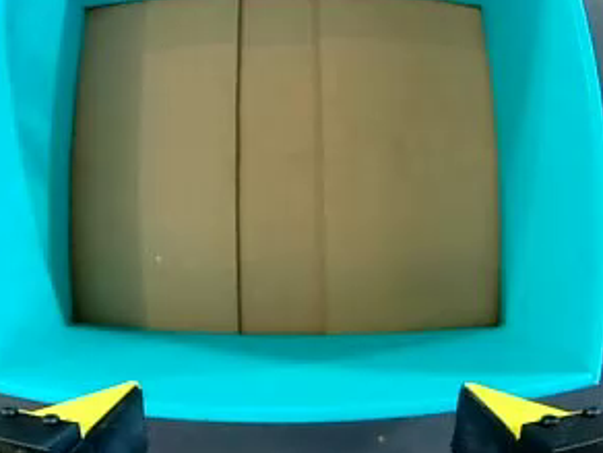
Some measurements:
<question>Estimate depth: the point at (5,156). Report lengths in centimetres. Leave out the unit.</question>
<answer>24.1</answer>
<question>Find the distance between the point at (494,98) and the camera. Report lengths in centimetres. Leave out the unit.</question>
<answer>33.3</answer>
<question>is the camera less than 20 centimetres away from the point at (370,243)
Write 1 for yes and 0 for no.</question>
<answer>0</answer>
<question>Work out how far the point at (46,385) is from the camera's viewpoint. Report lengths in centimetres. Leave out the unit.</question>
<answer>20.5</answer>
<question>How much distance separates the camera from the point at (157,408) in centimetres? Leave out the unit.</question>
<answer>19.9</answer>
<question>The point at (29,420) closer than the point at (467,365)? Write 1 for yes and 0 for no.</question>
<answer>1</answer>
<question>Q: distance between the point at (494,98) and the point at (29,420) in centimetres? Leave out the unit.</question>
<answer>37.2</answer>
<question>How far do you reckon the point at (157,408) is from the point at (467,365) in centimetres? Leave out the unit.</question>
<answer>18.3</answer>
